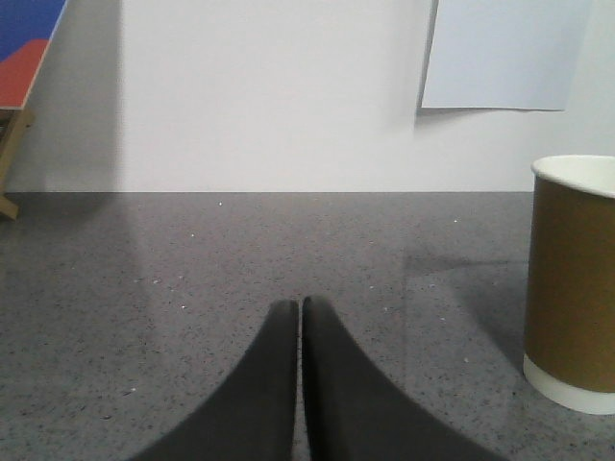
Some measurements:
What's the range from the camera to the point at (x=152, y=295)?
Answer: 39.5 centimetres
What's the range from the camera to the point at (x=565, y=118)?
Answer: 64.3 centimetres
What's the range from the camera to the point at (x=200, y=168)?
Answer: 65.7 centimetres
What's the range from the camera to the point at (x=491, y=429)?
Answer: 25.9 centimetres
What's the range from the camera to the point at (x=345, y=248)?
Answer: 48.7 centimetres
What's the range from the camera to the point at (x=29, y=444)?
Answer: 24.7 centimetres
